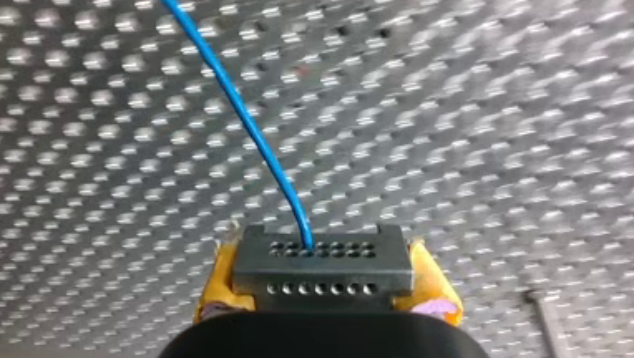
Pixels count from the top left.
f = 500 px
From the camera's point of view, is pixel (122, 146) or the grey connector seen at (322, 269) farther away? pixel (122, 146)
Can you tell how far pixel (494, 0) is from the camera? (in cm) 22.3
Distance from camera: which is greater, pixel (497, 246) or pixel (415, 53)? pixel (497, 246)
Straight-line distance, the grey connector seen at (322, 269) to pixel (497, 246)? (in cm) 21.5
Distance between pixel (494, 0) and pixel (122, 146) please
(in cm) 20.5
How far off is pixel (268, 243) from whoever took this picture? (in cm) 12.3
